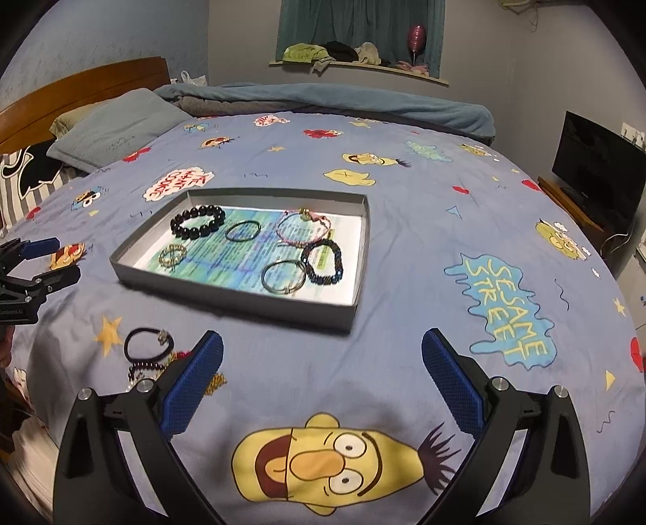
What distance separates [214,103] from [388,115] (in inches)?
34.16

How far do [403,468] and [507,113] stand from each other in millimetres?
2765

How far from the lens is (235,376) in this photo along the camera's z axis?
0.557ft

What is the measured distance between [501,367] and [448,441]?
86 mm

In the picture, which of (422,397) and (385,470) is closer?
(385,470)

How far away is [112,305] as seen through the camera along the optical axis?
0.690ft

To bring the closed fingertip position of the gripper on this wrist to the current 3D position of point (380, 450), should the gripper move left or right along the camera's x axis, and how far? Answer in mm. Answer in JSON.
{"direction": "right", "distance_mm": 41}

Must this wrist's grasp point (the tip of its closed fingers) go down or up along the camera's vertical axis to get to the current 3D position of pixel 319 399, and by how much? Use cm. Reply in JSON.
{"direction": "down", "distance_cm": 6.0}

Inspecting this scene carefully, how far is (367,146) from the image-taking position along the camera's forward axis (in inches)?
24.72

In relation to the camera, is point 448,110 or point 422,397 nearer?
point 422,397

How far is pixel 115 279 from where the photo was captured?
0.245m

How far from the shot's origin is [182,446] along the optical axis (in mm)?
126

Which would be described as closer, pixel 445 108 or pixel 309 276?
pixel 309 276

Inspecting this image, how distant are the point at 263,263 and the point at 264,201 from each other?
124mm

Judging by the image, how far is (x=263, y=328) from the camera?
0.202 m

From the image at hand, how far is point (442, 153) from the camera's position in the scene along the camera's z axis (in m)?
0.631

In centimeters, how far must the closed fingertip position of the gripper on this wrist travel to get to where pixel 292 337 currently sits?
7.5

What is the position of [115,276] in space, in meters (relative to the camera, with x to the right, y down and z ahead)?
(-0.272, 0.016, 0.248)

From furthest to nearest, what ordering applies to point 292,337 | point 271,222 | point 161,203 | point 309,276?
point 161,203 > point 271,222 > point 309,276 > point 292,337

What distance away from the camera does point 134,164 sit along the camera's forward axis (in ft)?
1.825

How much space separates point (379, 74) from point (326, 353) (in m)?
2.361

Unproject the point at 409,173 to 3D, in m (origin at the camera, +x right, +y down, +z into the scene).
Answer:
(0.192, -0.196, 0.484)

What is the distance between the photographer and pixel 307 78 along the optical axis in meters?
1.793

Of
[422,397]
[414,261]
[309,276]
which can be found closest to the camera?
[422,397]

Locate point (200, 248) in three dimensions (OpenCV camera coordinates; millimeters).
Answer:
(-153, -21, 291)

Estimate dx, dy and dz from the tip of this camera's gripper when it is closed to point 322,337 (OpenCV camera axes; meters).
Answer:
(0.001, 0.023, 0.067)

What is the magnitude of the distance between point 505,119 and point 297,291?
267.9 centimetres
